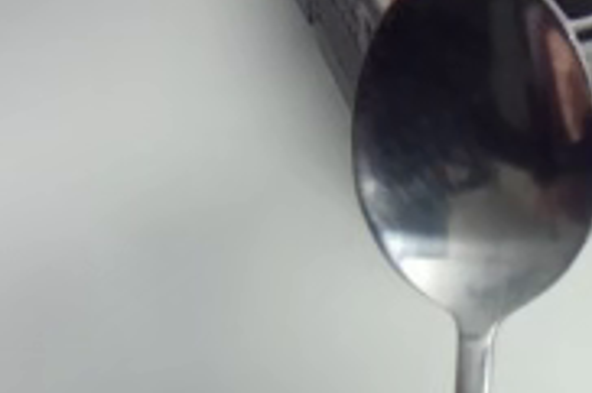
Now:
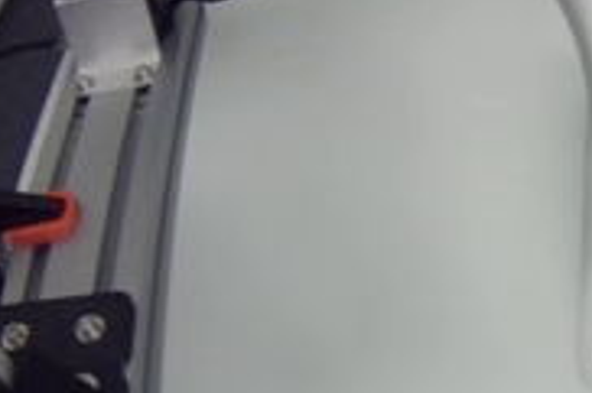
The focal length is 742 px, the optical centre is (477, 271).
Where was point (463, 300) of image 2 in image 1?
[128, 135]
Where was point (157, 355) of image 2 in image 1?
out of view
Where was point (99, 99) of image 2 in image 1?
out of view
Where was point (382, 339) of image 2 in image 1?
[58, 198]
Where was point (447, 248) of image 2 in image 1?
[109, 95]
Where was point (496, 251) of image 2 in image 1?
[156, 82]
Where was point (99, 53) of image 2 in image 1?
out of view
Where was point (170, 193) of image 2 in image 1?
out of view
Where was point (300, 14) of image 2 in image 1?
out of view
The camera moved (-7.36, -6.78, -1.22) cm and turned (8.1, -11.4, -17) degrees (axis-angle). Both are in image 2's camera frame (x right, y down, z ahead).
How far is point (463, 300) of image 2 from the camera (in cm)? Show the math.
Same point in image 1: (128, 135)
Lens distortion: too large to triangulate
Estimated depth ≈ 36.8 cm
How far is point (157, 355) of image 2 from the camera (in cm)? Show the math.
Same point in image 1: out of view, so can't triangulate
Estimated depth ≈ 33.3 cm
